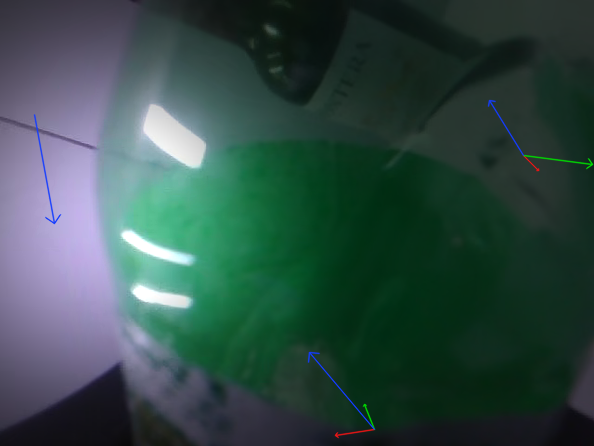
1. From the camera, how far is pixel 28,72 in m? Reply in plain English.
Roughly 0.343 metres from the viewpoint.
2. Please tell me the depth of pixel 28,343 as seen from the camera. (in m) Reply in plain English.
0.414 metres from the camera.
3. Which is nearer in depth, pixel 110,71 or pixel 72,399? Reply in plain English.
Looks like pixel 72,399.
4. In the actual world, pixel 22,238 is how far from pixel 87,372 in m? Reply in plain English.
Roughly 0.138 metres in a straight line.
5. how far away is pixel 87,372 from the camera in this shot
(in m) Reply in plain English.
It's about 0.427 metres away.
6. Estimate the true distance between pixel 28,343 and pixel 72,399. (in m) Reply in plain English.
Roughly 0.411 metres in a straight line.
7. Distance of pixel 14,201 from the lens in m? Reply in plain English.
Depth: 0.372 metres.
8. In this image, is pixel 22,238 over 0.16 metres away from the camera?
yes
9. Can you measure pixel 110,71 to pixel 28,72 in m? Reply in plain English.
That's roughly 0.059 metres.
